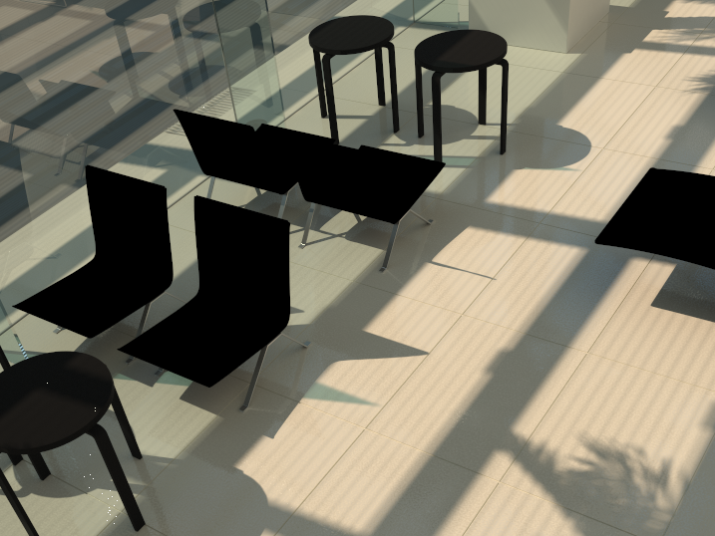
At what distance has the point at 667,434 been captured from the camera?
4536mm

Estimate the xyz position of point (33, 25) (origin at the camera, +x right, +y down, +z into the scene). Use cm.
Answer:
(-198, -145, 559)

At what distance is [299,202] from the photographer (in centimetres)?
682

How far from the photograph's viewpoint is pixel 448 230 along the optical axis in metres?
6.31

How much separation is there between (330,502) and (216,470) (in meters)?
0.69

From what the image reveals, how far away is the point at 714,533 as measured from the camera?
3997mm

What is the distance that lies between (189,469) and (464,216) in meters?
2.86

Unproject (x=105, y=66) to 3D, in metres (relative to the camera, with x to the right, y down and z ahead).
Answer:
(-1.70, -1.33, 6.14)

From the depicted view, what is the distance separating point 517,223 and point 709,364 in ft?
5.93

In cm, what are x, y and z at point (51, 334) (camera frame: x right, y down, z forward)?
(-204, 44, 576)

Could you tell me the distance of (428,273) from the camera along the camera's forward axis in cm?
591

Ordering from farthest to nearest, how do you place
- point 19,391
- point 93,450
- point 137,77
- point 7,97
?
point 137,77, point 7,97, point 93,450, point 19,391

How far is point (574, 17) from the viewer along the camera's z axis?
840 cm

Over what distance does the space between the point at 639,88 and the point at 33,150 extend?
494 cm

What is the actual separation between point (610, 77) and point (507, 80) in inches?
64.4

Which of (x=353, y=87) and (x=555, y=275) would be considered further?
(x=353, y=87)

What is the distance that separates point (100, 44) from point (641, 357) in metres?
4.01

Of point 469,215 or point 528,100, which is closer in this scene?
point 469,215

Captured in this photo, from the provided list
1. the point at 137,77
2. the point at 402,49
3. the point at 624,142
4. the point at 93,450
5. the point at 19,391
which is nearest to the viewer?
the point at 19,391

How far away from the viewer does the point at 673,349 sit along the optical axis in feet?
16.7

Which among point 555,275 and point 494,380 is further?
point 555,275

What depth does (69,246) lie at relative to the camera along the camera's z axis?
20.2ft

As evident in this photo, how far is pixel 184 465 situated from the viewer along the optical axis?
466cm
